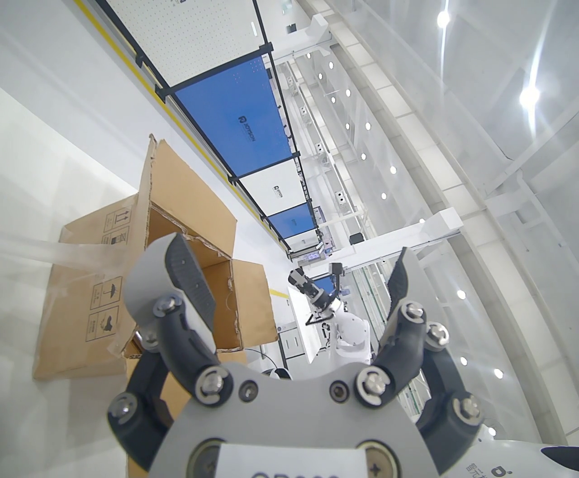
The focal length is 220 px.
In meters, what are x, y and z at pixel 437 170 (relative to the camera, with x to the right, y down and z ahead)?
(3.008, -1.427, 4.423)

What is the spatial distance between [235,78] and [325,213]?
4.379 m

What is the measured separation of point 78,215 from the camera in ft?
1.251

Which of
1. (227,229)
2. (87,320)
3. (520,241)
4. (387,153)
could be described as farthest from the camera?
(387,153)

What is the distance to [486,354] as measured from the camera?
424.7 cm

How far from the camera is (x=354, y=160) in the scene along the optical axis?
6.621 metres

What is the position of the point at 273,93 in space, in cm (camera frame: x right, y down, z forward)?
(-21.2, -157.6, 230.0)

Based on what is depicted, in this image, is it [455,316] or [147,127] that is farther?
[455,316]

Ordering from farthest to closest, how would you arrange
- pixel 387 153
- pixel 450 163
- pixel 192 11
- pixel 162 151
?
pixel 387 153, pixel 450 163, pixel 192 11, pixel 162 151

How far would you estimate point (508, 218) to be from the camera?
3675 mm

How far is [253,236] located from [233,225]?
295.9 centimetres

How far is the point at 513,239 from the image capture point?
359.0 cm

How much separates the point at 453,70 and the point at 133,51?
4.810 m

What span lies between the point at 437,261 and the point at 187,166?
6.091 m

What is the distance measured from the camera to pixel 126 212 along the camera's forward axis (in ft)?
1.063

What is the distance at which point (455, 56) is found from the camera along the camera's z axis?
11.122 feet

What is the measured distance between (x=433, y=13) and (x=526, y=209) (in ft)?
12.424

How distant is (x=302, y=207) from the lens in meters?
4.284

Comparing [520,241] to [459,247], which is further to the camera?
[459,247]

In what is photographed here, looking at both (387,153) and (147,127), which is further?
(387,153)

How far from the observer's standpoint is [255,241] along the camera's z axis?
359.3cm

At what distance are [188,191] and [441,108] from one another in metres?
5.463

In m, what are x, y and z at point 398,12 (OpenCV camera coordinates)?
(2.160, -4.676, 4.058)
